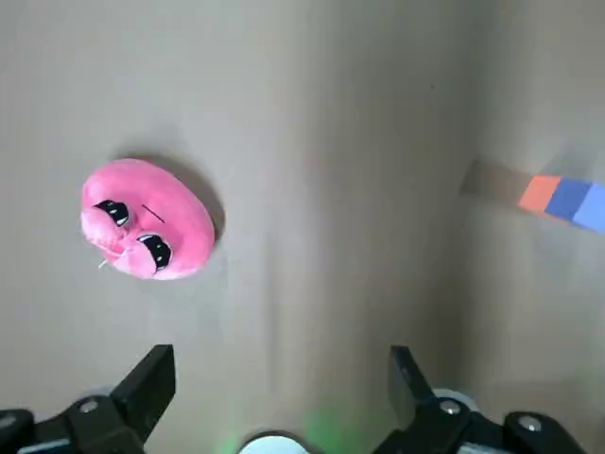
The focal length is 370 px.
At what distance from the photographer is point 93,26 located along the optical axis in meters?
0.53

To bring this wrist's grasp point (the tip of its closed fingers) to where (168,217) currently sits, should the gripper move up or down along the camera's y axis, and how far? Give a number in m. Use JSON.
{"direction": "up", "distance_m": 0.071}

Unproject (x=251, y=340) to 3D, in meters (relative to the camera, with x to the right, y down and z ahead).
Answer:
(-0.095, 0.198, 0.665)

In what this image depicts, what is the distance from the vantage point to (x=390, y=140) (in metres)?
0.61

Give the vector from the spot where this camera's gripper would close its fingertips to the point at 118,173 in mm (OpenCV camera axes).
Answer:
(-247, -131, 347)

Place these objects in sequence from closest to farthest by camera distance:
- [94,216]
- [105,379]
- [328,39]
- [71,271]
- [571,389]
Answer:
1. [94,216]
2. [328,39]
3. [71,271]
4. [105,379]
5. [571,389]

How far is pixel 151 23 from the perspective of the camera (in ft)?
1.75

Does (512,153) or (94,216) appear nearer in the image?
(94,216)

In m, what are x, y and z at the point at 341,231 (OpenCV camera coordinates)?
(0.065, -0.002, 0.636)

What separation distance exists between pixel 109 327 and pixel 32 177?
0.27 metres

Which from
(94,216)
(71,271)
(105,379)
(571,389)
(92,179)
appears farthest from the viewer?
(571,389)

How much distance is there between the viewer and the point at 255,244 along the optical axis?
2.050 feet

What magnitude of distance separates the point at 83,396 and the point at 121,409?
69.6cm

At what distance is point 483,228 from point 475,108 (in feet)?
0.69

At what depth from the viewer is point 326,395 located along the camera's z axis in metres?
0.71

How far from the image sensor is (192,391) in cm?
67.8

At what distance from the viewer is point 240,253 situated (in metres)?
0.63

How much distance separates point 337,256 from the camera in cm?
64.5

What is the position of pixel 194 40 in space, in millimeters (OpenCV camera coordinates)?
(-164, -286, 542)

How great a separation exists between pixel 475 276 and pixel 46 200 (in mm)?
749

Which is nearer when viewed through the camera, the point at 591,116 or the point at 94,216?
the point at 94,216

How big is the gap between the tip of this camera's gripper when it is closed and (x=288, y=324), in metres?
0.52

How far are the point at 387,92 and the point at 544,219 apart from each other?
0.38 meters

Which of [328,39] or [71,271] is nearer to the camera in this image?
[328,39]

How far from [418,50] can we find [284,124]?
0.799 ft

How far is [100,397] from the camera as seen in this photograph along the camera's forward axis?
9.9 cm

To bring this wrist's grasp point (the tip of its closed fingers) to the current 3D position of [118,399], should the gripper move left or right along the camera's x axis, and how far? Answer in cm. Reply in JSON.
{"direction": "left", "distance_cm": 4.7}
